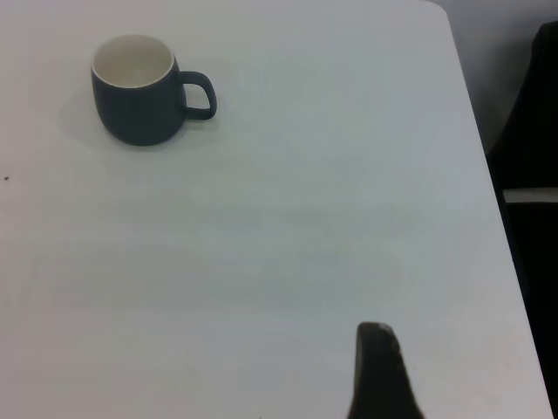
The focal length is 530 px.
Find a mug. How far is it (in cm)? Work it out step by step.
Position in the image: (138, 78)
Edge pixels: (124, 36), (172, 135)
Apparent size = √((172 - 124)² + (135 - 36)²) = 110 px
Actual size ≈ 11.3 cm
Depth = focal length × actual size / apparent size = 530 × 11.3 / 110 = 54.4 cm
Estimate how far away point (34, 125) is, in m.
0.59
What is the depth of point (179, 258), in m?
0.51
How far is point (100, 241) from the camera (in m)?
0.52
